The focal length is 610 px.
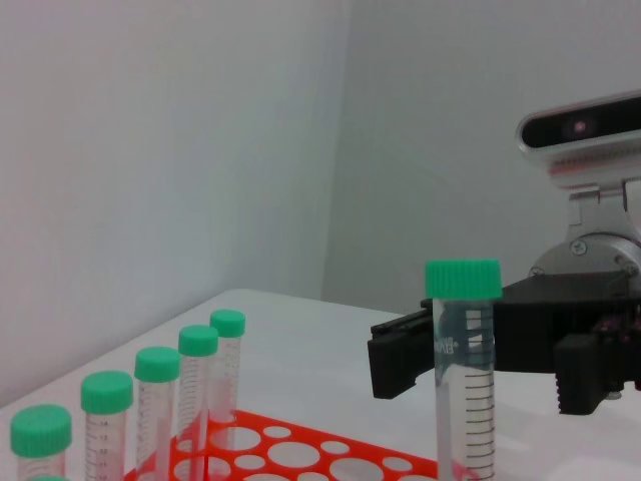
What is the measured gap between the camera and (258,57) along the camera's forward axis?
68.8 cm

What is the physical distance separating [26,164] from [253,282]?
0.381m

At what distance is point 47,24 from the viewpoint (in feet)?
1.349

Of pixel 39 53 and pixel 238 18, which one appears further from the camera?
pixel 238 18

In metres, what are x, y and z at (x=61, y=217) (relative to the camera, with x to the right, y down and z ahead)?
(-0.184, -0.018, 0.449)

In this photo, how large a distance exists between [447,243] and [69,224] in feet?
2.023

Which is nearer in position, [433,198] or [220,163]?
[220,163]

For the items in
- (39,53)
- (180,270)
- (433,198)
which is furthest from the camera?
(433,198)

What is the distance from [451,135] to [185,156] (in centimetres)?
47.2

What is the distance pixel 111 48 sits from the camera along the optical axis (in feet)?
1.544

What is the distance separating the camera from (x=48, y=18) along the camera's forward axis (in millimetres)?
411

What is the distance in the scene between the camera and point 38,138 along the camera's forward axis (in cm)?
41.8

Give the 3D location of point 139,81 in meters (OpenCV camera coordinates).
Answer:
(-0.143, -0.133, 0.506)

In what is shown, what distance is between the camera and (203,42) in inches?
22.99

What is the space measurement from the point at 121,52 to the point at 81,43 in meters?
0.044

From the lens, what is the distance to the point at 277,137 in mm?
763

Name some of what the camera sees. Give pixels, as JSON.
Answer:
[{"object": "rack", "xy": [299, 450]}, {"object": "test tube", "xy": [465, 372]}]

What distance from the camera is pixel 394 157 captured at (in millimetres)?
943
